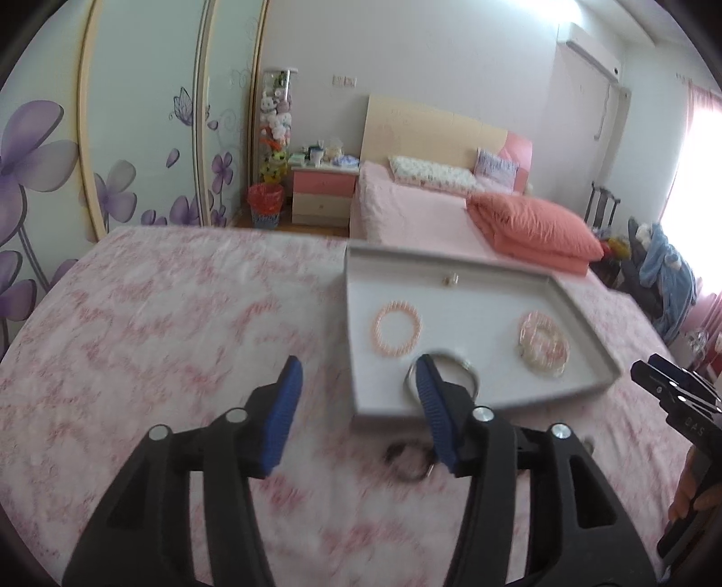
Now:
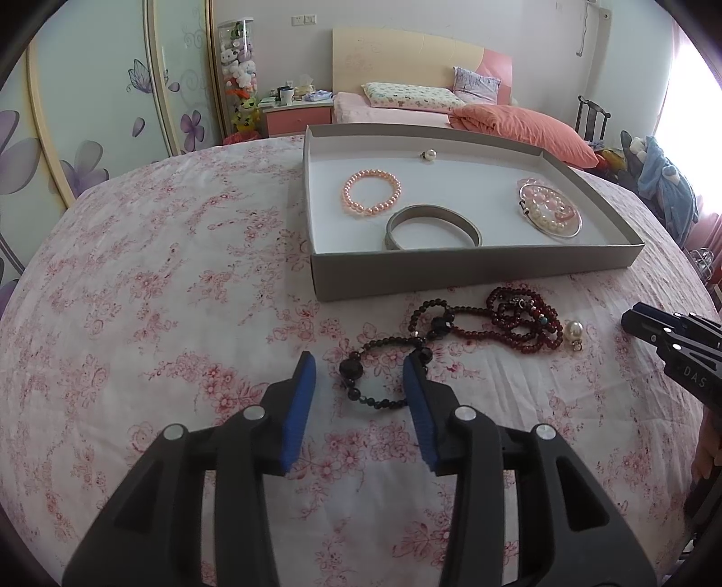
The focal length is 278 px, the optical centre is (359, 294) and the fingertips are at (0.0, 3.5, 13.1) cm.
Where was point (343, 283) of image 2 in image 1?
[372, 427]
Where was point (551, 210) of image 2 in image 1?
[543, 351]
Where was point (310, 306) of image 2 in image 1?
[344, 434]
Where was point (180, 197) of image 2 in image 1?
[223, 289]
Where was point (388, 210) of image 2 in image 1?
[410, 352]
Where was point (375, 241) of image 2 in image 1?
[396, 383]
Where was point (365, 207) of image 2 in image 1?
[391, 347]
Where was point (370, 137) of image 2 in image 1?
[402, 263]
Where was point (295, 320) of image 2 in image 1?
[332, 445]
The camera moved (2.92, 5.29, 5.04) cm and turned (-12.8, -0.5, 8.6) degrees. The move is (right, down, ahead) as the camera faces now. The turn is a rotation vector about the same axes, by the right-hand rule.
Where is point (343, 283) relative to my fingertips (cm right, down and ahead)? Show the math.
In image 1: (372, 427)
Lens distortion: too large to triangulate
Estimated depth ~ 14.0 cm
Right of the camera = (x - centre x) * depth / focal length = (343 - 359) * 14.0 / 278 = -0.8 cm
Down from the camera = (y - centre y) * depth / focal length = (283 - 294) * 14.0 / 278 = -0.6 cm
From the fingertips = (right, down, depth) - fingertips = (-0.8, -0.6, 14.0) - (0.0, 3.5, 13.1) = (-0.8, -4.1, 0.9) cm
Between the fingers? no
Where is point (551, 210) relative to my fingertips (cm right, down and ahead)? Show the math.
In image 1: (543, 351)
Lens distortion: too large to triangulate
Estimated depth ~ 21.6 cm
Right of the camera ~ 18.8 cm
Down from the camera ~ -8.2 cm
From the fingertips = (right, down, depth) - fingertips = (18.8, -8.2, 21.6) - (0.0, 3.5, 13.1) = (18.8, -11.7, 8.5) cm
Between the fingers? no
